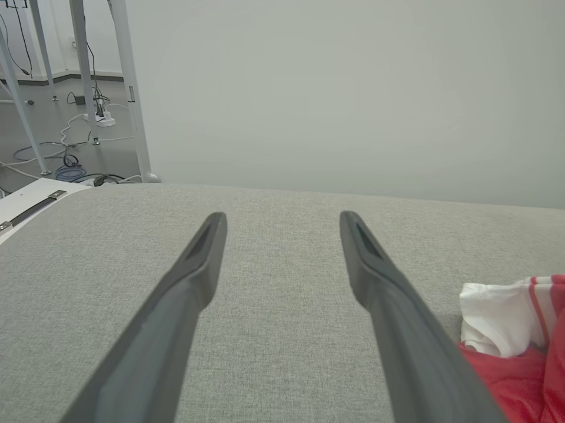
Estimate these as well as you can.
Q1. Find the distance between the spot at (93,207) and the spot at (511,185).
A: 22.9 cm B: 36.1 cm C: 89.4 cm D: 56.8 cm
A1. C: 89.4 cm

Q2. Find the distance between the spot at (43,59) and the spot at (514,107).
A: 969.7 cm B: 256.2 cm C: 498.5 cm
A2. B: 256.2 cm

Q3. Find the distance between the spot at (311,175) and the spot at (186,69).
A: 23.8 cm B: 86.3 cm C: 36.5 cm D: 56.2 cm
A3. C: 36.5 cm

